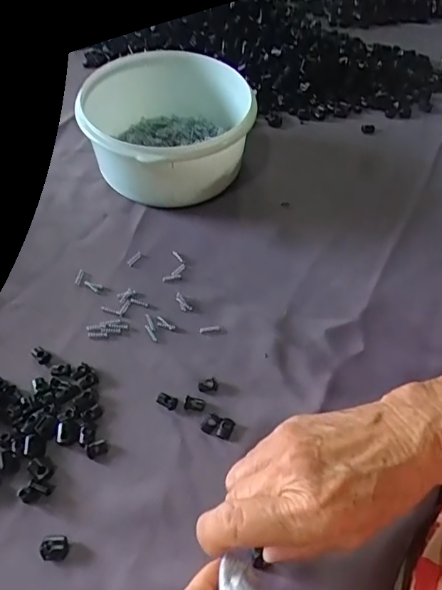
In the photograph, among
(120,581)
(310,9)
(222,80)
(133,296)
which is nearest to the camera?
(120,581)

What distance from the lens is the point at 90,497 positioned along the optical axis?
0.31 metres

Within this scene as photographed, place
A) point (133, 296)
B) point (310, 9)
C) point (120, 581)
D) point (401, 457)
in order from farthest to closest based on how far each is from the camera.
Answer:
1. point (310, 9)
2. point (133, 296)
3. point (120, 581)
4. point (401, 457)

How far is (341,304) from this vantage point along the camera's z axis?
15.96 inches

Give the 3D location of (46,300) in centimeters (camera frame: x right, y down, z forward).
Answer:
(-14.1, 0.4, 39.2)

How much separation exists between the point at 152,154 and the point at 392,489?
0.30m

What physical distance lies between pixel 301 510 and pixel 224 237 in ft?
0.90

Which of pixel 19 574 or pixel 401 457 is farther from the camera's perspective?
pixel 19 574

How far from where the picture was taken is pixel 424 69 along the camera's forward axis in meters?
0.60

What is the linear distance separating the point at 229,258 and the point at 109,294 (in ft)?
0.36

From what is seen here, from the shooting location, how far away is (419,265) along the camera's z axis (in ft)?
1.42

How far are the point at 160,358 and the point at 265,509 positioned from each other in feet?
0.56

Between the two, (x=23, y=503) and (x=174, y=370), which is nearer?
(x=23, y=503)

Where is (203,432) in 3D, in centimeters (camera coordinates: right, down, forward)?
(-1.2, 9.6, 33.7)

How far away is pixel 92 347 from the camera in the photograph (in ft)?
1.22

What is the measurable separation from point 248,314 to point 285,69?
32.4cm

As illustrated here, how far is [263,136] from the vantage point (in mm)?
529

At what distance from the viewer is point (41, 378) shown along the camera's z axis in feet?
1.16

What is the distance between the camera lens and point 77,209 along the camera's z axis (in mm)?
452

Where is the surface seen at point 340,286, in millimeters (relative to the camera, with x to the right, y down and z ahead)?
(103, -8, 418)

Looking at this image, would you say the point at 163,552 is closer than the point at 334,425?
No

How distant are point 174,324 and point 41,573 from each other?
0.19 metres

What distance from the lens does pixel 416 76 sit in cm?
59.5
